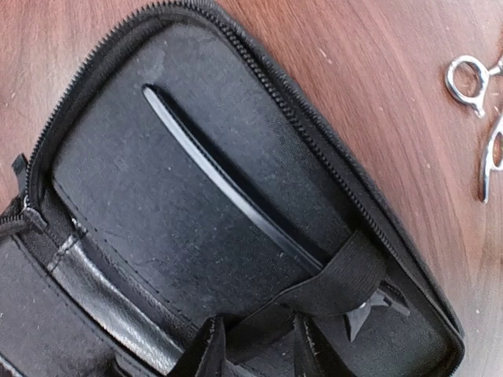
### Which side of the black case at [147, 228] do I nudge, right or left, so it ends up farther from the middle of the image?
right

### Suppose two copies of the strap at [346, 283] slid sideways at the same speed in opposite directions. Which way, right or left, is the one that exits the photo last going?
left

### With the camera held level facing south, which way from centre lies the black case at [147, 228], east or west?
east

